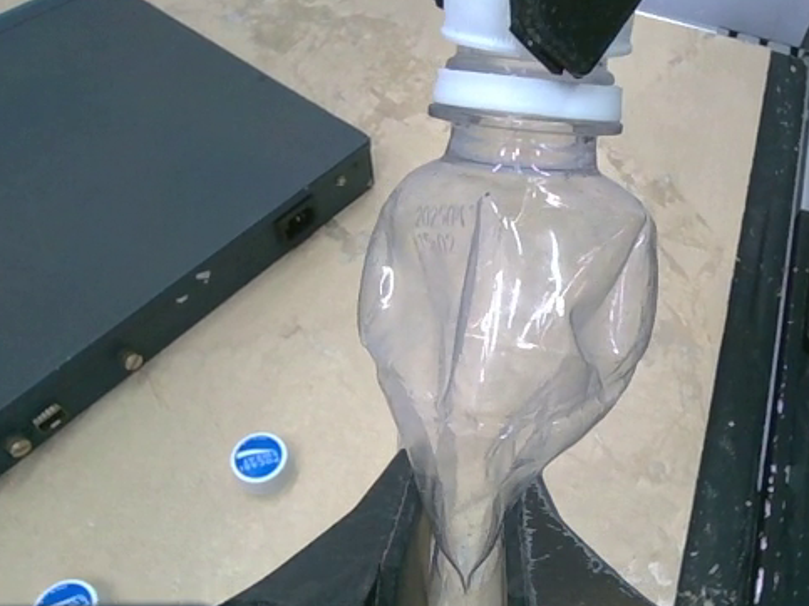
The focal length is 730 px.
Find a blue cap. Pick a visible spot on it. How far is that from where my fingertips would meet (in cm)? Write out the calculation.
Where the fingertips would meet: pixel (472, 469), depth ≈ 14.8 cm
Blue cap: pixel (260, 454), depth ≈ 38.0 cm
Forward = object depth - fingertip depth = 38.0 - 14.8 = 23.2 cm
Right of the fingertips ≈ -12.3 cm
Down from the fingertips ≈ 3.1 cm
Distance = √(forward² + right² + down²) = √(23.2² + (-12.3)² + 3.1²) = 26.4 cm
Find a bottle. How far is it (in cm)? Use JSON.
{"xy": [506, 308], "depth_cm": 10.9}
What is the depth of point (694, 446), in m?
0.424
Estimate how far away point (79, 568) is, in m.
0.355
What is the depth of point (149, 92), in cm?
48.4
